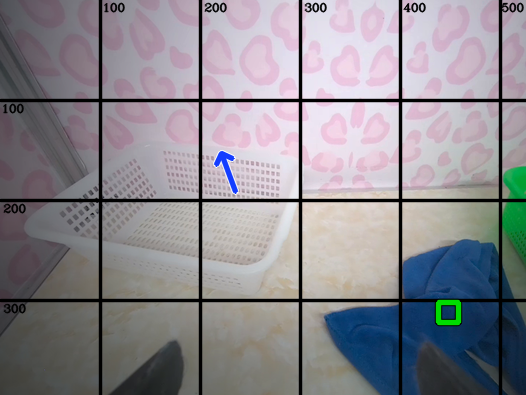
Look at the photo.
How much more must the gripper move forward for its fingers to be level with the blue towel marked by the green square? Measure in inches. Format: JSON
{"result_in": 6.0}
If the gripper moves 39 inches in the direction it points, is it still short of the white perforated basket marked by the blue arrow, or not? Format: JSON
{"result": false}
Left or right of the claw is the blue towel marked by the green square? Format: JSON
{"result": "right"}
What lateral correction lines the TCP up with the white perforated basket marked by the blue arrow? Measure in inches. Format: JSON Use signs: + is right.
{"right_in": -5.6}
